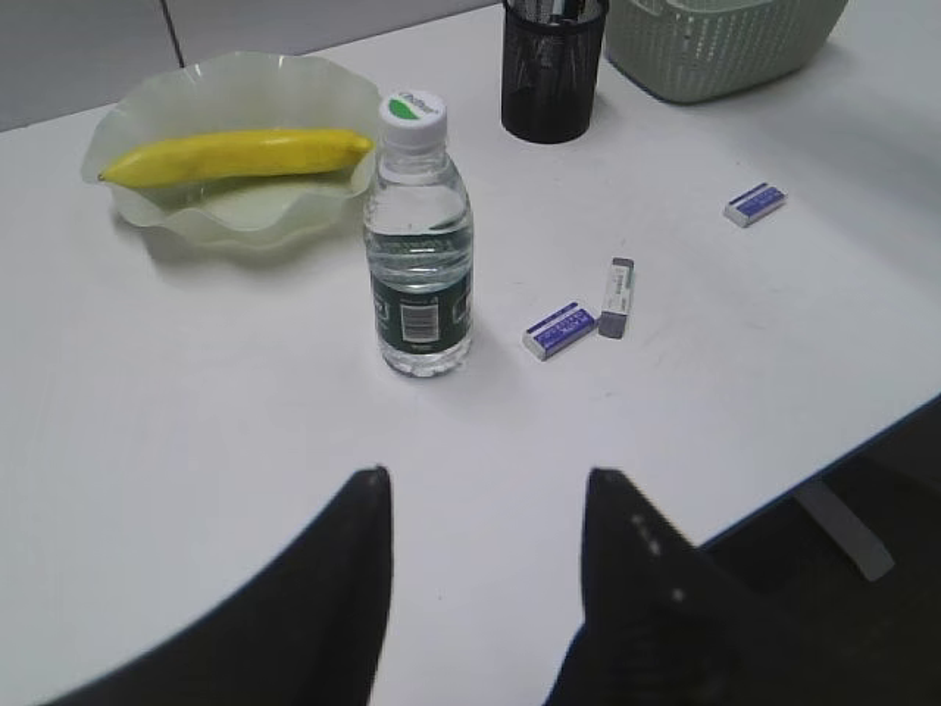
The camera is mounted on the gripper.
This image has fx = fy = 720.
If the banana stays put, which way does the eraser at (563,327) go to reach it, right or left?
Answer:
left
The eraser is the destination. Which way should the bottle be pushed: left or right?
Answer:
right
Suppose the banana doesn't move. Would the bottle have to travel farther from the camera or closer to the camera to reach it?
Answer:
farther
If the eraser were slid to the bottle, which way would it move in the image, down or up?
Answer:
up
